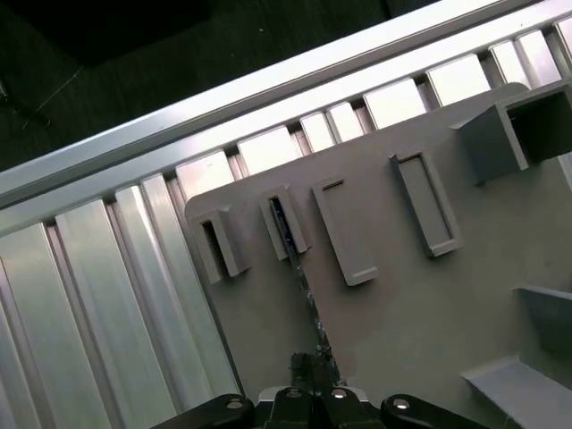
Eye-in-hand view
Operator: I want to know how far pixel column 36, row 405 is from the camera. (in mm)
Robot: 207
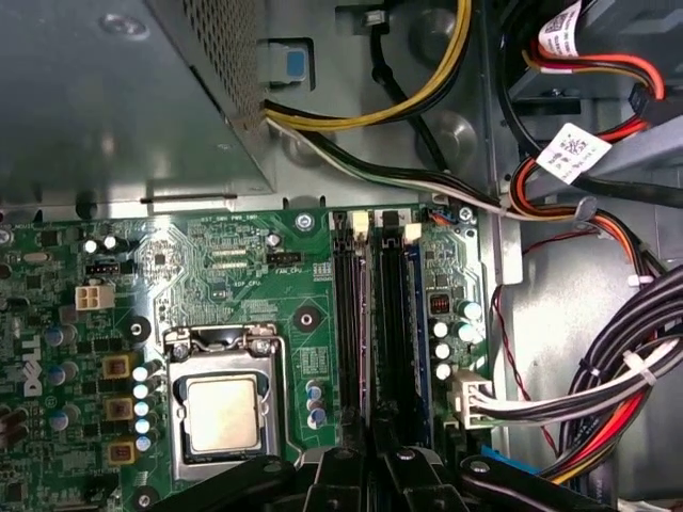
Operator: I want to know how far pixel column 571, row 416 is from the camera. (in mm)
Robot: 142
